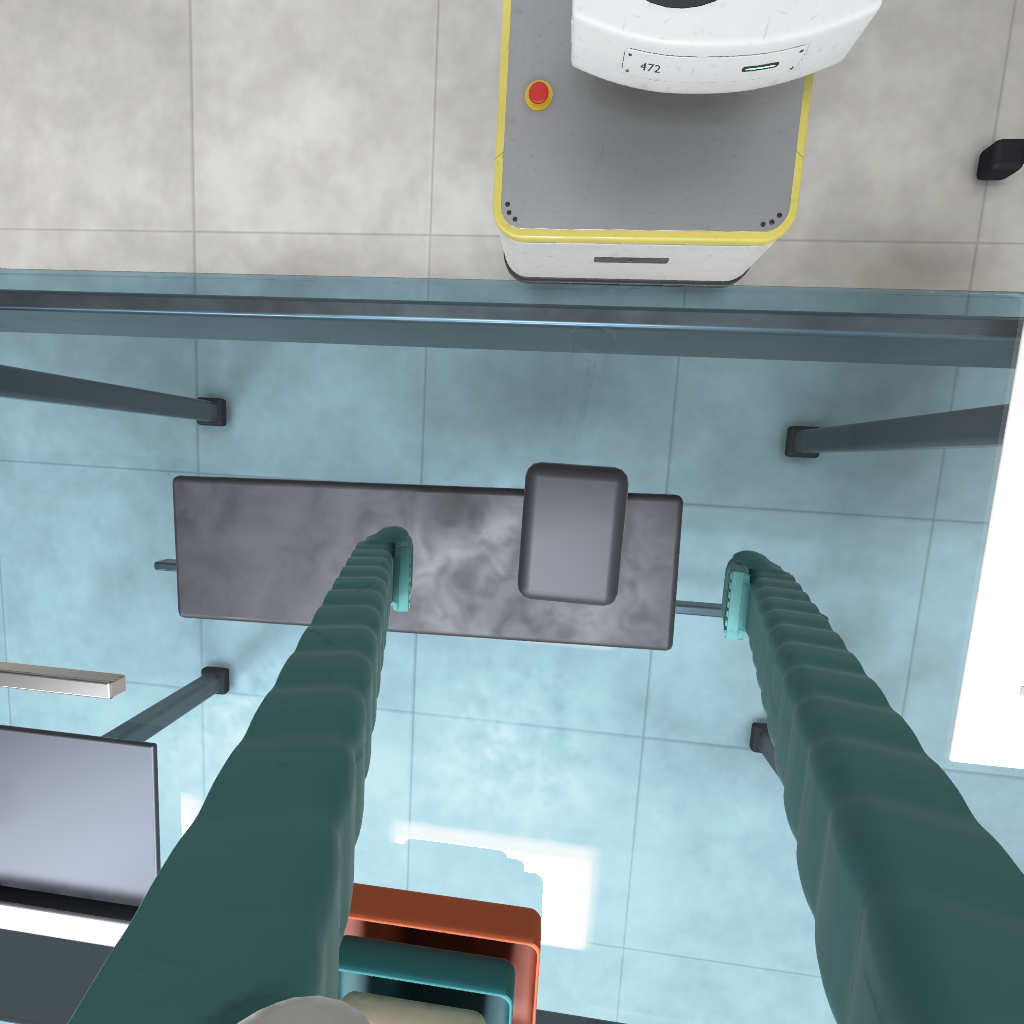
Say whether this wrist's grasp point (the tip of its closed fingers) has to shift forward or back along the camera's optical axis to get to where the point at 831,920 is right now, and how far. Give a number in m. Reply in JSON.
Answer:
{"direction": "back", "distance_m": 0.223}

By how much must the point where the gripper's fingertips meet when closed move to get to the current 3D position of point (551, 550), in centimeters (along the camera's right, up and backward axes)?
(-0.2, 1.0, -6.3)

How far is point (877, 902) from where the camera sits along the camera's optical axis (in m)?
0.063

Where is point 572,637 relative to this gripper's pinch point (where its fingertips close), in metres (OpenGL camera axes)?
(0.018, -0.065, -0.093)

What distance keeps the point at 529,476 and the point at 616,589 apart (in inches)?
4.35

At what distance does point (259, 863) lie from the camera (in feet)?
0.200

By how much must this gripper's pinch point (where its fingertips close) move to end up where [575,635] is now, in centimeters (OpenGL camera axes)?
(2.0, -6.3, -9.3)

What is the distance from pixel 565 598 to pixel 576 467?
10.2 centimetres

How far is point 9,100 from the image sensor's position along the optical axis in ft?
3.866

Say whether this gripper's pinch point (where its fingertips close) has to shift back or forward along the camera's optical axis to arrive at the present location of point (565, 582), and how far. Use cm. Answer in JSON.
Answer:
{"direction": "forward", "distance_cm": 6.4}

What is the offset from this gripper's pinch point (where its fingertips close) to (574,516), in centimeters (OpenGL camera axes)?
(1.5, 3.6, -5.8)

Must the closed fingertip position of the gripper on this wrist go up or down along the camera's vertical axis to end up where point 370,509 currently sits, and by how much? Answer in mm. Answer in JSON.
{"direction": "up", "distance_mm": 42}

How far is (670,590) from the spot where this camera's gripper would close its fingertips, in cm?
12.7

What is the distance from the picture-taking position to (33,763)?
45.3 cm

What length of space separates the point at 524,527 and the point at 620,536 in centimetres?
7.4

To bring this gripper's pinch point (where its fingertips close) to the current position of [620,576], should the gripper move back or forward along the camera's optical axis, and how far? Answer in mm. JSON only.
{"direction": "forward", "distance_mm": 84}

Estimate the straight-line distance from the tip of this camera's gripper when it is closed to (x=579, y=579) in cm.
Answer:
6.7

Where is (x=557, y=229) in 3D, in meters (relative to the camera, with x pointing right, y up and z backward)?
(0.080, 0.494, -0.823)

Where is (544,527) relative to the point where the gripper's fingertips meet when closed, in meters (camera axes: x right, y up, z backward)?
(-0.008, 0.028, -0.061)

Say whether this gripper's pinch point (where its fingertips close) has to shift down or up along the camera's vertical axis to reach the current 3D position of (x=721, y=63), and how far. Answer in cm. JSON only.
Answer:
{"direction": "up", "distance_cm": 60.6}
